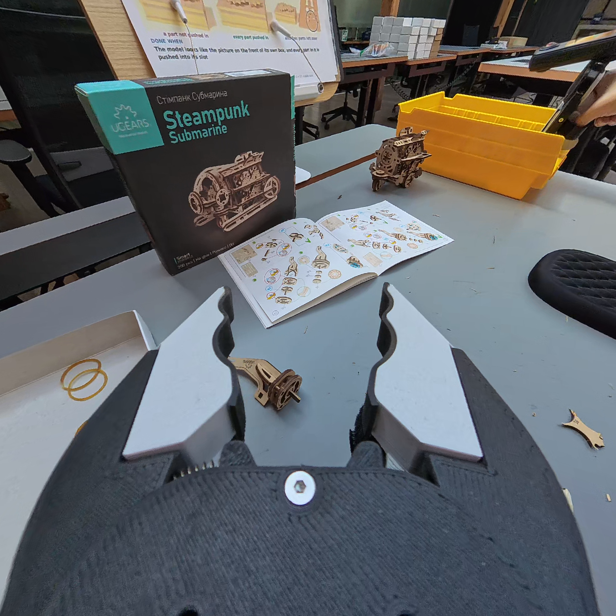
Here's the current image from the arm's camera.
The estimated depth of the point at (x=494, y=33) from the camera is 194in.
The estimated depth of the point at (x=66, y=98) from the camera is 31in.
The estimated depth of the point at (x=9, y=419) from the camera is 8in.
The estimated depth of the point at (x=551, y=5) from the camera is 193in.
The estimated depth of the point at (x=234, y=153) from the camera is 11in.
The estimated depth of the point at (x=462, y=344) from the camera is 10in.
